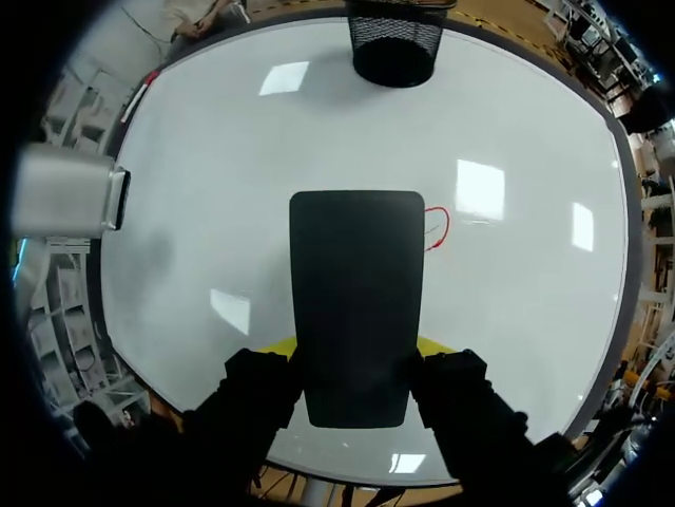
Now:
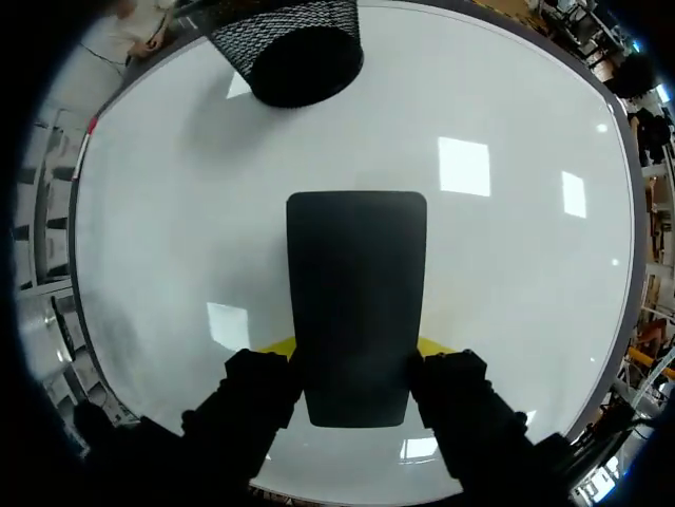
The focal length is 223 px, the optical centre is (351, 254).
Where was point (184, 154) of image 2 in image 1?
[289, 98]
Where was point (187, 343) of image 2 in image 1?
[249, 254]
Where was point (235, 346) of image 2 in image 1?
hidden
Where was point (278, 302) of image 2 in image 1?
hidden
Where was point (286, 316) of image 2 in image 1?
hidden
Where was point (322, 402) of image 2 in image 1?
on the gripper
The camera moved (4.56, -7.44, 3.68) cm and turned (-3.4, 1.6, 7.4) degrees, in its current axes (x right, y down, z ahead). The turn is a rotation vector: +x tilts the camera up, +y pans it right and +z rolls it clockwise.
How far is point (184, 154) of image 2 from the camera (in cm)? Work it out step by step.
In image 1: (289, 98)
Lens distortion: too large to triangulate
Depth ≈ 12.3 cm
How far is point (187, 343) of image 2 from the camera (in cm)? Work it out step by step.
In image 1: (249, 254)
Lens distortion: too large to triangulate
Depth ≈ 13.8 cm
